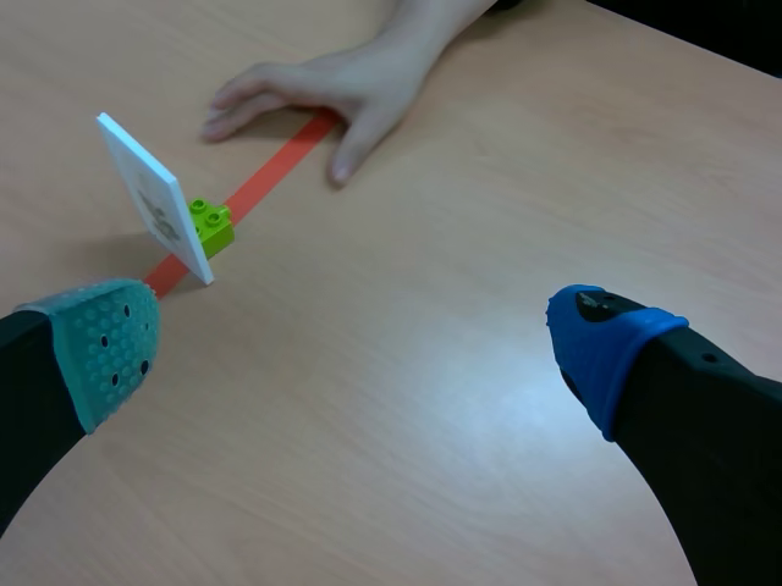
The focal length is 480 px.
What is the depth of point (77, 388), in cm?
9.2
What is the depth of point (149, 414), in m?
0.278
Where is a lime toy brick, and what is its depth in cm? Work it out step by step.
Position in the image: (209, 225)
Edges: (207, 202), (223, 249)
Size in the image = √((223 - 207)² + (249 - 202)²) = 50 px
Physical size ≈ 3.4 cm
Depth = focal length · physical size / size in the image = 480 · 3.4 / 50 = 32.6 cm
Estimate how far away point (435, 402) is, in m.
0.299
